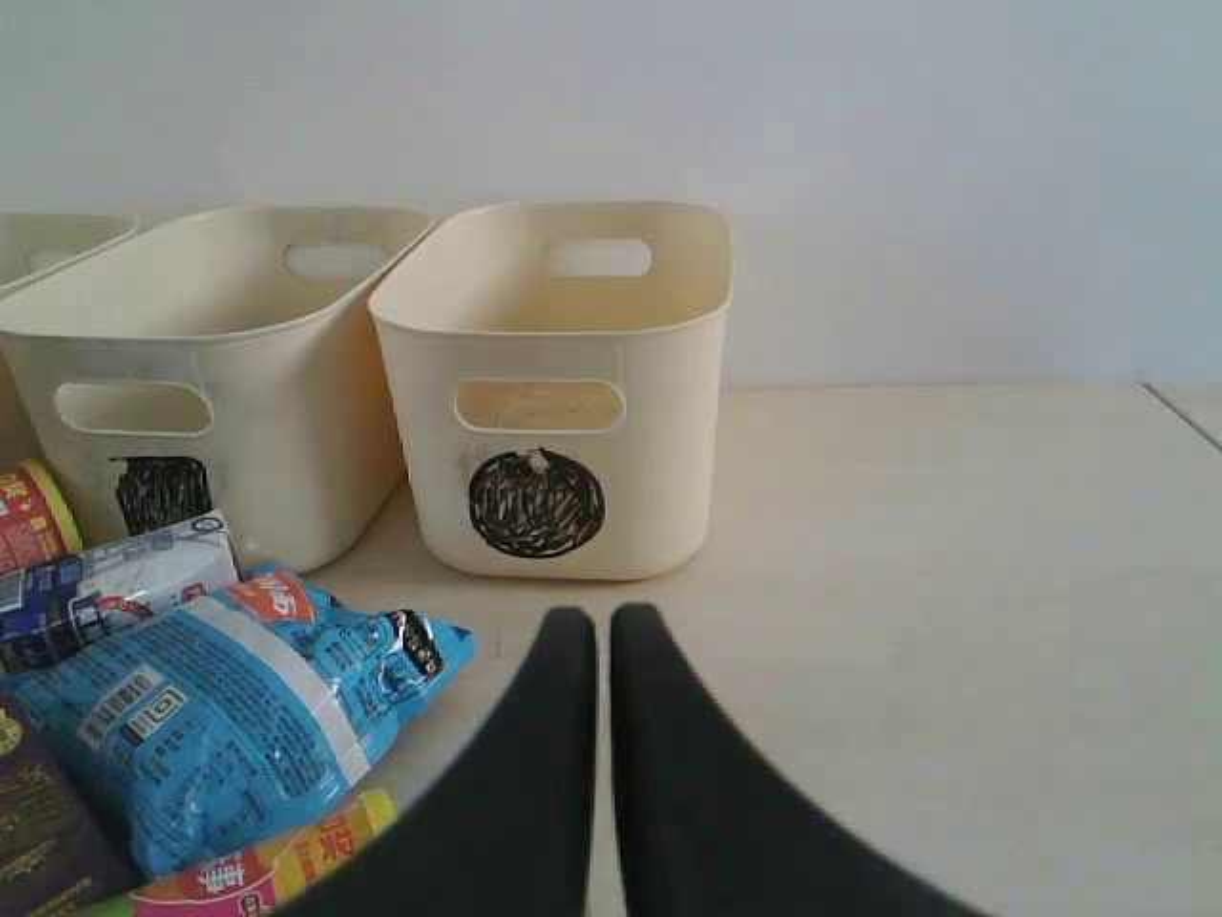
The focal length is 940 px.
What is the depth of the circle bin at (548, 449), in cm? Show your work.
Real size ≈ 15.6 cm
Edge pixels: (392, 390), (716, 390)
Size in pixels = 716 - 392 = 324 px
Depth = focal length * real size / size in pixels = 940 * 15.6 / 324 = 45.3 cm
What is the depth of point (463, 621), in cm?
46.6
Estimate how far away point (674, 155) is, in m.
0.62
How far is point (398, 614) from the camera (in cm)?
39.0
